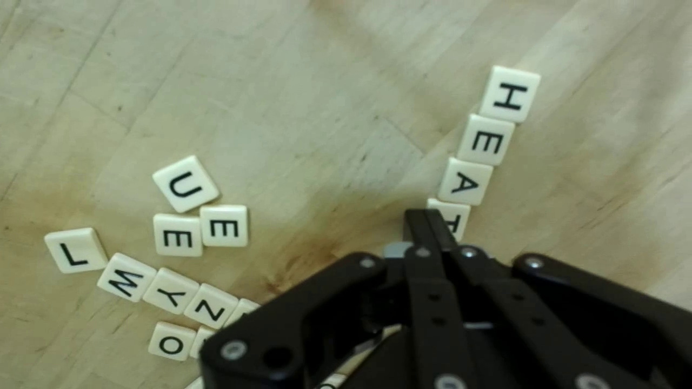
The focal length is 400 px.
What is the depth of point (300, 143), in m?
0.16
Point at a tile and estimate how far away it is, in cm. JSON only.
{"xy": [75, 247], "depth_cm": 16.4}
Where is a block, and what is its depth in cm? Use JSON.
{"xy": [184, 181], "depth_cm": 15.5}
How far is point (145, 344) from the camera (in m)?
0.20
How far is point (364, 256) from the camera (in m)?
0.12
